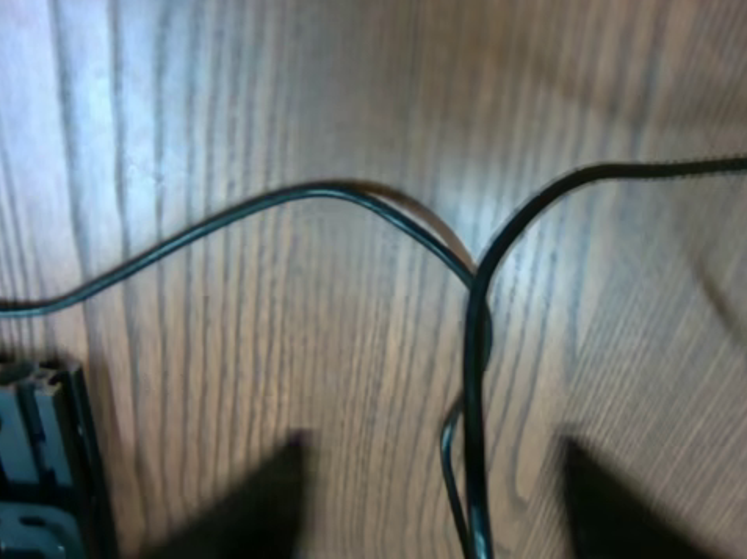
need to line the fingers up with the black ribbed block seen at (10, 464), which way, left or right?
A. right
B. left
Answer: B
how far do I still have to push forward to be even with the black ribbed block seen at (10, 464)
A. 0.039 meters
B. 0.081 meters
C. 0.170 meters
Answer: B
